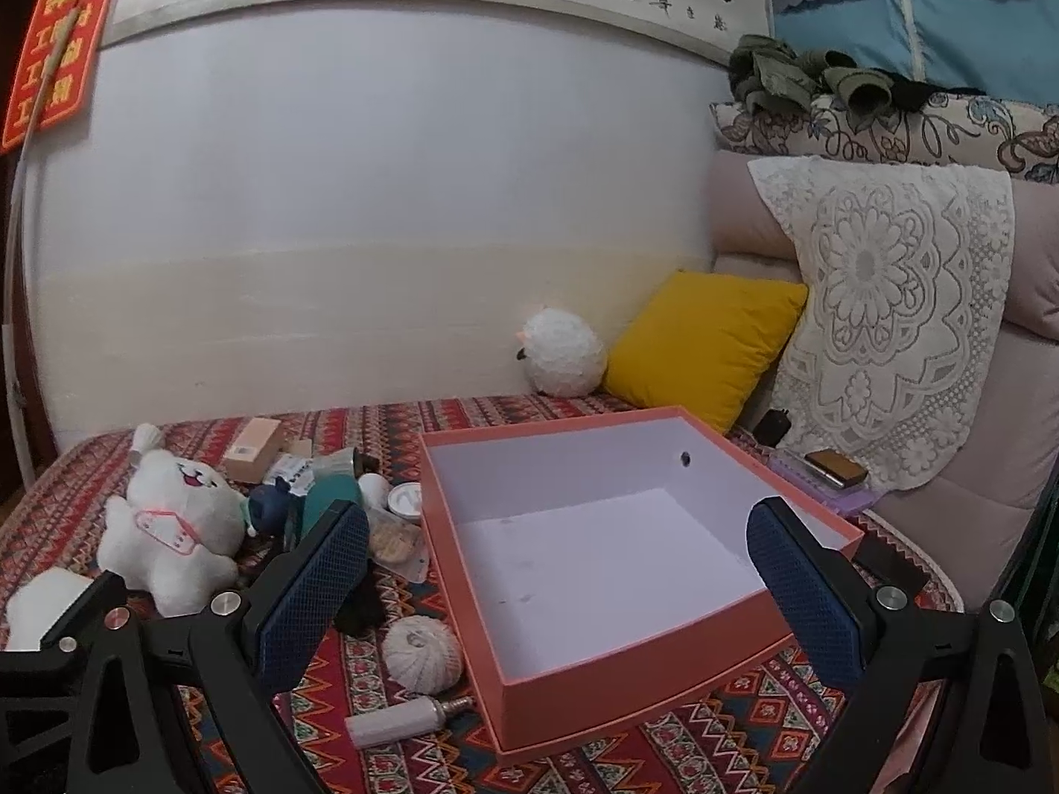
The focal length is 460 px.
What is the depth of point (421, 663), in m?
0.29
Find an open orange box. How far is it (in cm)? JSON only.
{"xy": [643, 678], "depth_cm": 26.2}
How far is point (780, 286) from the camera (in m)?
0.83
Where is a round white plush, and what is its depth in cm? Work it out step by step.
Position in the image: (561, 351)
Edge pixels: (562, 310), (562, 397)
Apparent size = 397 - 310 = 87 px
Physical size ≈ 18.3 cm
Distance = focal length · physical size / apparent size = 460 · 18.3 / 87 = 96.8 cm
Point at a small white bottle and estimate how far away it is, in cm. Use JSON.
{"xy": [401, 719], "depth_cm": 25.8}
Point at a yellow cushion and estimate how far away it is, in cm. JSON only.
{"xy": [699, 343], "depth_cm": 87.4}
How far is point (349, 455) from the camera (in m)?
0.56
